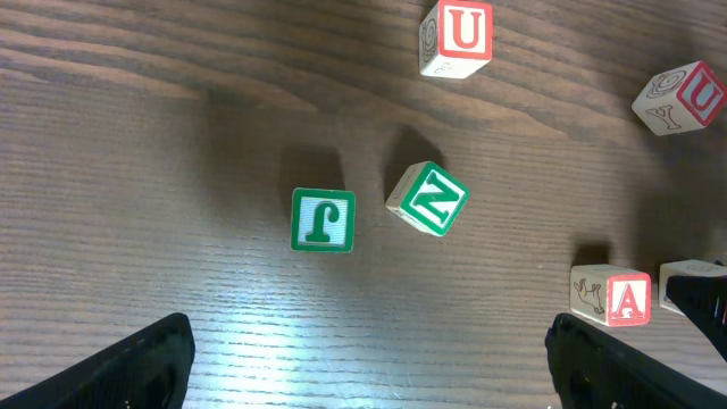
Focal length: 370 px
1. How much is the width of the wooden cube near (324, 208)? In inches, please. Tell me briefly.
To grasp the wooden cube near (324, 208), the gripper must open about 1.2 inches.
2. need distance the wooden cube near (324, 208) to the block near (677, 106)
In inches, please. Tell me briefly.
Going straight from the wooden cube near (324, 208) to the block near (677, 106) covers 8.7 inches.
